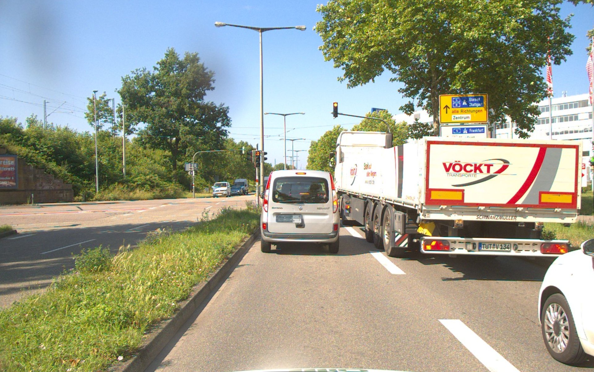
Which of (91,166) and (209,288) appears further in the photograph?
(91,166)

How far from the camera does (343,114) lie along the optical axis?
2967 centimetres

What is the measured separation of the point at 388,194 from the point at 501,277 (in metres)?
2.95

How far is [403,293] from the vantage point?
7.03 metres

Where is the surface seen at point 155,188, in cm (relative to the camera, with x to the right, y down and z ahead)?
(-1636, 57, 5569)

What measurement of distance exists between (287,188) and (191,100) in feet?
222

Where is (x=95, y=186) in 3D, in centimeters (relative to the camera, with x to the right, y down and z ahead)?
(-2052, 33, 4963)

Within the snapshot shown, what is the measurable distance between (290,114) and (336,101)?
36.6 m

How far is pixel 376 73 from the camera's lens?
2225 cm

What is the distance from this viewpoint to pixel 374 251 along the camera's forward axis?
11419 millimetres

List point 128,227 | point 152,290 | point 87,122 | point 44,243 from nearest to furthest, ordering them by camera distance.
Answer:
point 152,290, point 44,243, point 128,227, point 87,122

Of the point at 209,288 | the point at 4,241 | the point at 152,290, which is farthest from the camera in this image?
the point at 4,241

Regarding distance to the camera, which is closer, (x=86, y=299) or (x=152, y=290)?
(x=86, y=299)

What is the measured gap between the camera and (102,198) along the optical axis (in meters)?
48.7

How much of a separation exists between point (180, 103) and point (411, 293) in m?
75.9

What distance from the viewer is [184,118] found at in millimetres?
75532

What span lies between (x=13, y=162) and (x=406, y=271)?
44.6 metres

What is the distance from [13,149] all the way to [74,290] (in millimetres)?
45440

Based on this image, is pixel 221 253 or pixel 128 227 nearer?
pixel 221 253

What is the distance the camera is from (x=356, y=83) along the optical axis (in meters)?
23.4

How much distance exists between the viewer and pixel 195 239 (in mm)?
10534

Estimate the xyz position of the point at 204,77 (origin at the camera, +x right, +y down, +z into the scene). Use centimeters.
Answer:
(-1540, -1571, 7854)

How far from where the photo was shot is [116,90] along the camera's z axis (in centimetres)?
7417
